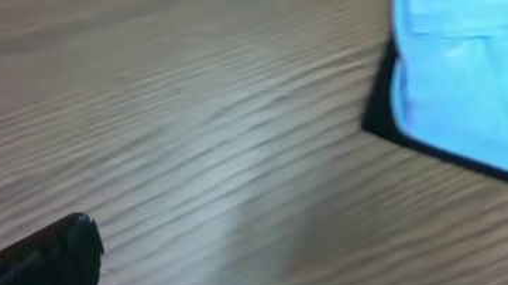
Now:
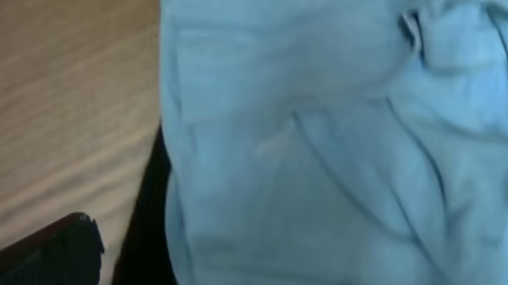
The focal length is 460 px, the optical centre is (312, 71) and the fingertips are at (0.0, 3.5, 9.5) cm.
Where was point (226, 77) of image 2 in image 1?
[433, 11]
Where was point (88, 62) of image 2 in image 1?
out of view
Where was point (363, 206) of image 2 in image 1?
[505, 98]
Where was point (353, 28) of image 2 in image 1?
out of view
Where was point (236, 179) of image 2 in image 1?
[435, 69]
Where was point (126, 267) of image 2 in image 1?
[369, 110]
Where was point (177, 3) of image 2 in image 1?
out of view
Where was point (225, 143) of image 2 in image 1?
[430, 48]
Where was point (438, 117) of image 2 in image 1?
out of view
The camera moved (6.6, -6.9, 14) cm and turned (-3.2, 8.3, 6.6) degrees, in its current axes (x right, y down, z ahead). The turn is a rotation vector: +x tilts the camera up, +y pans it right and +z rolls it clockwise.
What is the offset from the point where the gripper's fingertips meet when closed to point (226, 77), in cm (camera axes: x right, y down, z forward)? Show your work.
In image 1: (433, 11)
Lens distortion: small
Corrected for the turn = (433, 11) rotated by (3.2, -8.3, -6.6) degrees = (356, -23)
Disparity in x = 356 − 226 = 130 px
Pixels from centre = 356 − 312 = 44 px
Depth = (focal length × move right − pixels from centre × move ahead) ÷ disparity = (460 × 6.6 − 44 × 14) ÷ 130 = (3036 − 616) ÷ 130 = 2420 ÷ 130 = 18.6 cm
Right of the camera = (x − centre x) × depth ÷ focal length = (226 − 312) × 18.6 ÷ 460 = -3.5 cm
Down from the camera = (y − centre y) × depth ÷ focal length = (77 − 71) × 18.6 ÷ 460 = 0.2 cm
Offset = (right, down, depth) − fingertips = (-3.5, 0.2, 18.6) − (0.0, 3.5, 9.5) = (-3.5, -3.3, 9.1) cm
Is that point where the fingertips would close? no
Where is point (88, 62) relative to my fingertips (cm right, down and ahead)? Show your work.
In image 1: out of view, so can't triangulate
Depth by eye ≈ 18.9 cm
Right of the camera = (x − centre x) × depth ÷ focal length = (88 − 312) × 18.9 ÷ 460 = -9.2 cm
Down from the camera = (y − centre y) × depth ÷ focal length = (62 − 71) × 18.9 ÷ 460 = -0.4 cm
Offset = (right, down, depth) − fingertips = (-9.2, -0.4, 18.9) − (0.0, 3.5, 9.5) = (-9.2, -3.9, 9.4) cm
Is that point where the fingertips would close? no
